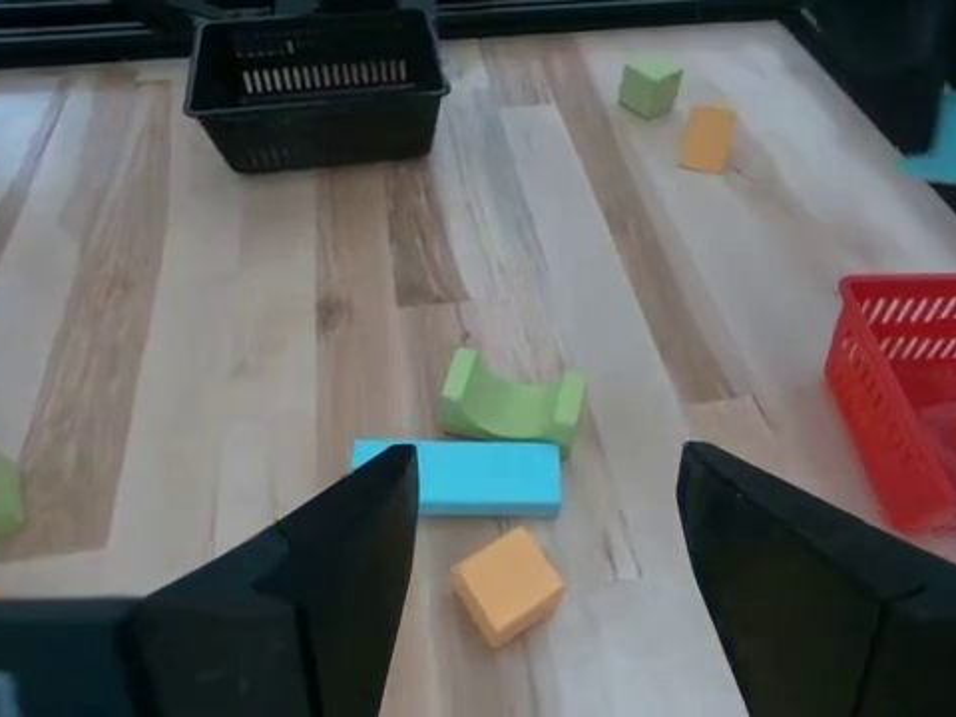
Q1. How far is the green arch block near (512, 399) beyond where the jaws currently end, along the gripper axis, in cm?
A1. about 18.3 centimetres

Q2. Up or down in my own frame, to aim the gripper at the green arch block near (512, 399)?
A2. down

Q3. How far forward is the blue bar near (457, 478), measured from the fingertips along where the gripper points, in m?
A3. about 0.138 metres

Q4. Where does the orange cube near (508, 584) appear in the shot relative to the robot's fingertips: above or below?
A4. below

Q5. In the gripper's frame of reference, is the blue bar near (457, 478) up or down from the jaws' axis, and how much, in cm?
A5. down by 8.3 centimetres

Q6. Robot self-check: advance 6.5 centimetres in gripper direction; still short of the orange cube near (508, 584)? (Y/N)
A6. Y

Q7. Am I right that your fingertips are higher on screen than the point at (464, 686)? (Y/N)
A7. Y

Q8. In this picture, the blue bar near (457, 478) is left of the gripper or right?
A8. left

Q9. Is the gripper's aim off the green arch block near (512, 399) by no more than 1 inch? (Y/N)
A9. N

